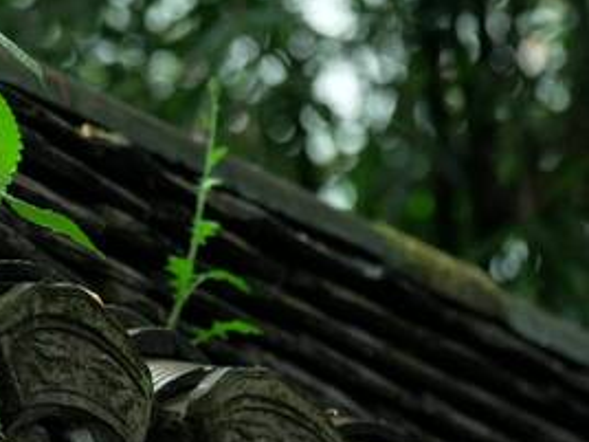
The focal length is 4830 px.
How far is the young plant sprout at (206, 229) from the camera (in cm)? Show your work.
Endpoints: (210, 79), (253, 336)
Physical size ≈ 19.5 cm
Size in pixels = sqrt((253 - 210)^2 + (336 - 79)^2) = 261 px
Distance = focal length * physical size / size in pixels = 4830 * 19.5 / 261 = 360.9 cm
